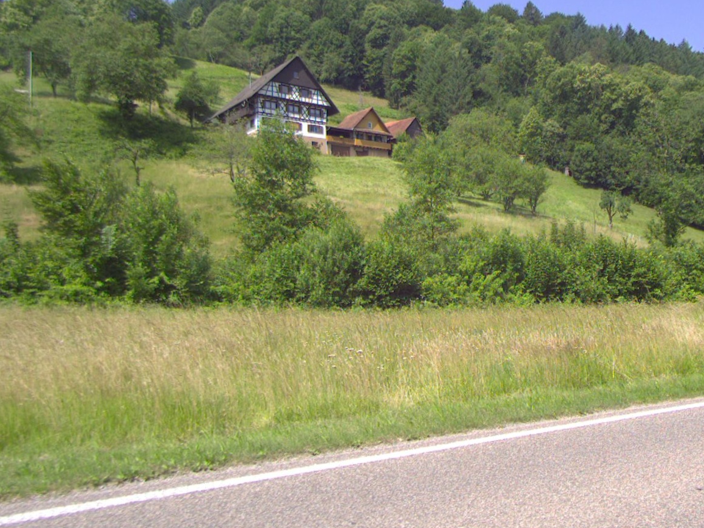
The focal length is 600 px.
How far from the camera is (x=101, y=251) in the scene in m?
27.1

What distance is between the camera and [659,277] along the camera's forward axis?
2898cm

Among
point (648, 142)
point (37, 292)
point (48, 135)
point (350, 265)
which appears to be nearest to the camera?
point (37, 292)

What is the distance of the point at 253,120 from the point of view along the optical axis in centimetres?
4141

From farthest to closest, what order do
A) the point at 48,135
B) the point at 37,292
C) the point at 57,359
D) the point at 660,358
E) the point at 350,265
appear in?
1. the point at 48,135
2. the point at 350,265
3. the point at 37,292
4. the point at 660,358
5. the point at 57,359

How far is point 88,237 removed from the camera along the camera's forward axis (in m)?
28.0

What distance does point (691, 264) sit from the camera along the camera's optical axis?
3049 centimetres

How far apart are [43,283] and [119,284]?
289 cm

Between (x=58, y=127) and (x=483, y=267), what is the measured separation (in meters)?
69.9

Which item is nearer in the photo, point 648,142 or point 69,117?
point 648,142

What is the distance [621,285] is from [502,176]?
163 ft

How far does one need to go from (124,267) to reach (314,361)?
22.8 metres

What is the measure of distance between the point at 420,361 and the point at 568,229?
43.6 m

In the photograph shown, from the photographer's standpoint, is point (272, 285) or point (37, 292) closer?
point (37, 292)

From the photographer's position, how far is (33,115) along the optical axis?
83.1m

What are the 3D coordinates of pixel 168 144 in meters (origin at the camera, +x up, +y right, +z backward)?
(14.93, -23.40, -82.00)

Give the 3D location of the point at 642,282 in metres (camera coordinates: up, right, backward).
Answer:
(-0.91, 14.65, -28.75)

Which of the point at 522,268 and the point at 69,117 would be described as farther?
the point at 69,117

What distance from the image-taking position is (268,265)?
1158 inches

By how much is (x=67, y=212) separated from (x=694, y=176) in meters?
44.0

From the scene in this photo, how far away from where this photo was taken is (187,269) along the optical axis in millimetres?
27860

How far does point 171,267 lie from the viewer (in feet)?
94.2

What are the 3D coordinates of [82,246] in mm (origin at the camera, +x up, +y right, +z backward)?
(735, -11312, -27438)
